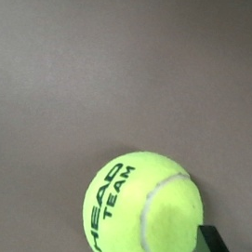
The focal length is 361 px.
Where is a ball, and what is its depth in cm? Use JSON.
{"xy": [144, 214], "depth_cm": 18.4}
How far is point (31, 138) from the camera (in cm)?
25.5
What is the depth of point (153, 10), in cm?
25.3
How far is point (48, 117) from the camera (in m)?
0.255
